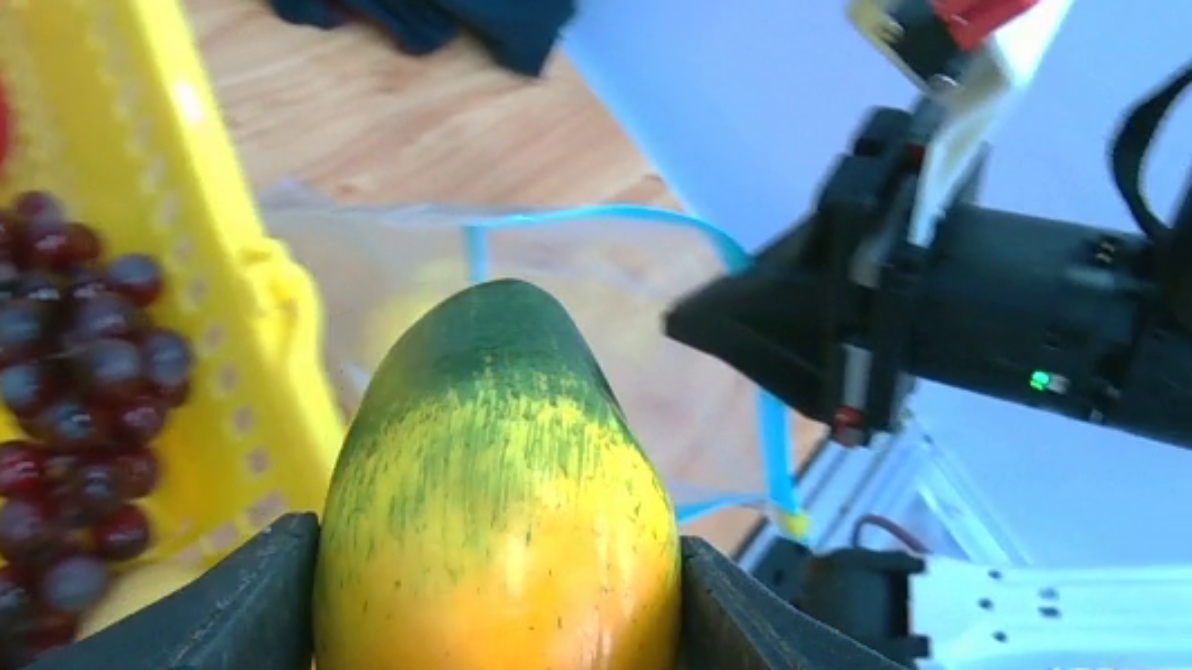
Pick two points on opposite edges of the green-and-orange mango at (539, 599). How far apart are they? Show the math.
Real size ≈ 5.2 cm
Edges: (314, 599), (680, 599)
Size in the image = 680 - 314 = 366 px
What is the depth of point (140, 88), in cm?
30.0
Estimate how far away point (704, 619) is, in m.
0.121
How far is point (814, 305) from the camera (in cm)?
29.8
